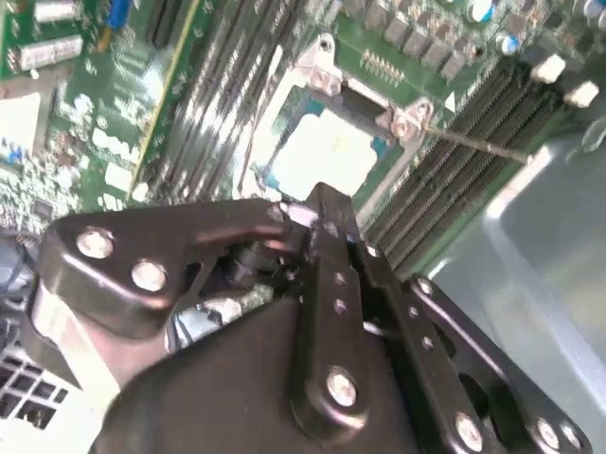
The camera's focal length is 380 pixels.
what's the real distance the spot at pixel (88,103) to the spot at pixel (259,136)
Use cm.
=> about 9 cm
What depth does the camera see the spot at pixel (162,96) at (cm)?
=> about 15 cm
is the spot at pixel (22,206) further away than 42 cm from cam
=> no
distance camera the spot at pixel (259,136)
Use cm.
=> about 19 cm
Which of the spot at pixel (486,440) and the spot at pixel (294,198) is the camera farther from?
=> the spot at pixel (294,198)
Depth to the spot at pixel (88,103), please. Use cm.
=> about 19 cm
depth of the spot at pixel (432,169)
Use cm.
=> about 20 cm
